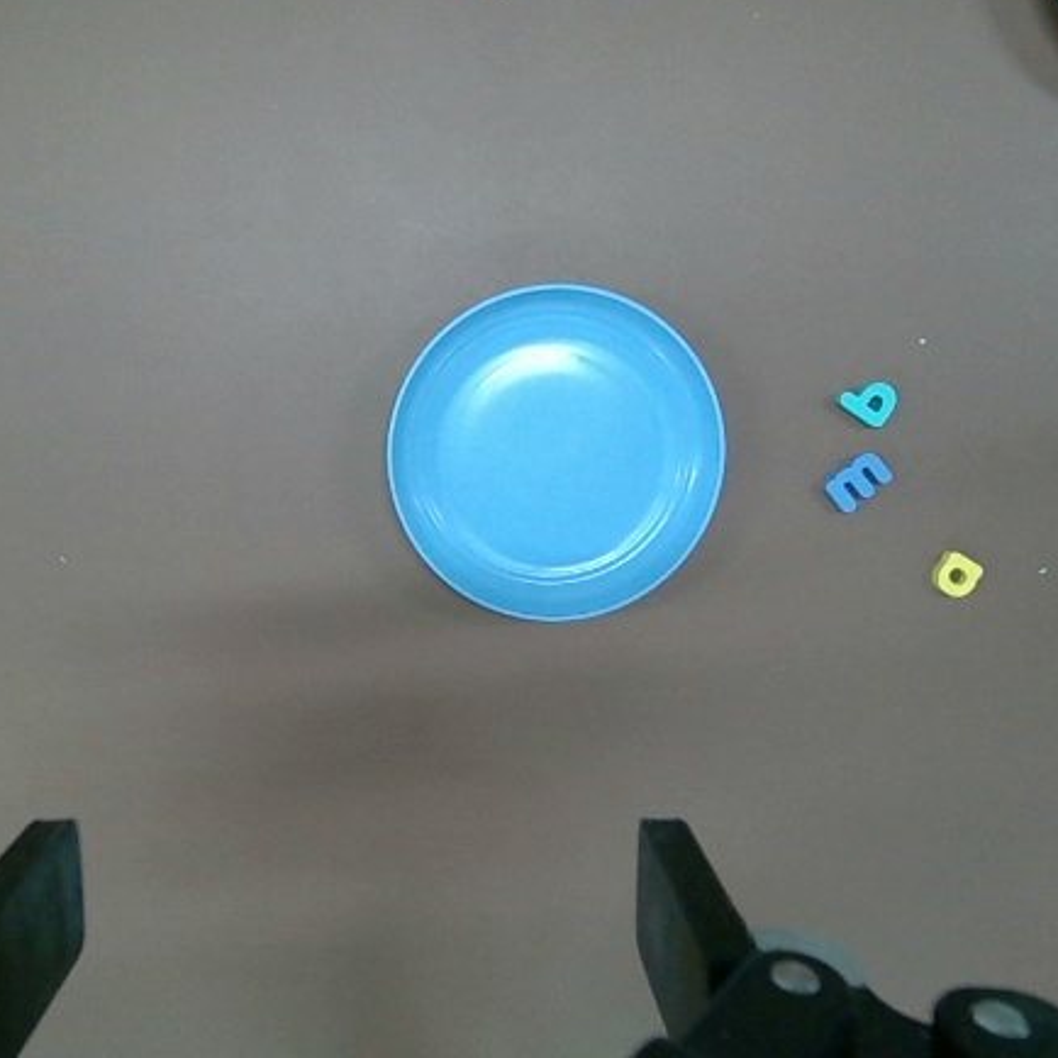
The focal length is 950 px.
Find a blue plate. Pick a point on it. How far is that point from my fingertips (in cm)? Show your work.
Where the fingertips would meet: pixel (362, 840), depth ≈ 16.4 cm
Blue plate: pixel (557, 422), depth ≈ 56.7 cm
Forward = object depth - fingertip depth = 56.7 - 16.4 = 40.3 cm
Right of the fingertips ≈ 9.1 cm
Down from the fingertips ≈ -9.9 cm
Distance = √(forward² + right² + down²) = √(40.3² + 9.1² + (-9.9)²) = 42.5 cm
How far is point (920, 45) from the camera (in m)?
0.549
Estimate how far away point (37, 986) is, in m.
0.134
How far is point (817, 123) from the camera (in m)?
0.554
